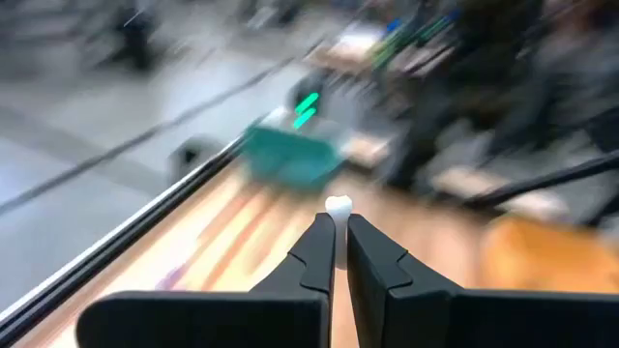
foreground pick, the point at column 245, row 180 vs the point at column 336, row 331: The point at column 336, row 331.
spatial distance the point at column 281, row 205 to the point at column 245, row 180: 10 centimetres.
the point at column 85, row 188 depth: 173 centimetres.
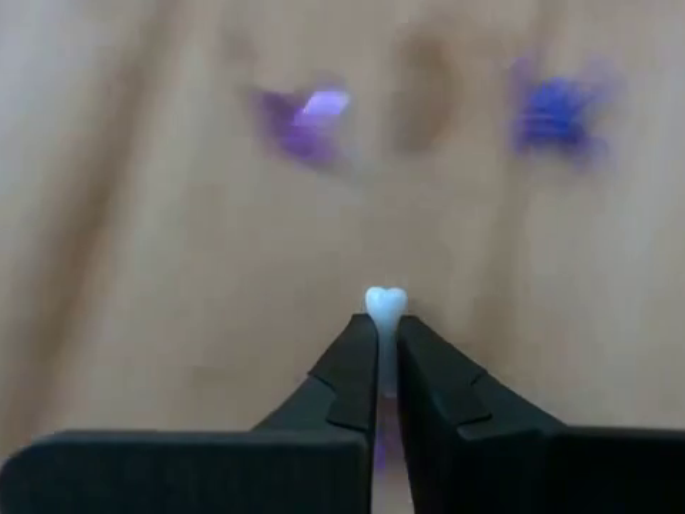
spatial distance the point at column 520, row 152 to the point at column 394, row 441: 8 centimetres.
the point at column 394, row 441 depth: 11 centimetres.
